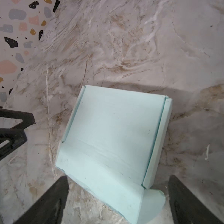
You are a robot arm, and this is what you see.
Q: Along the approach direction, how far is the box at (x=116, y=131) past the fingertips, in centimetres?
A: approx. 7.9cm
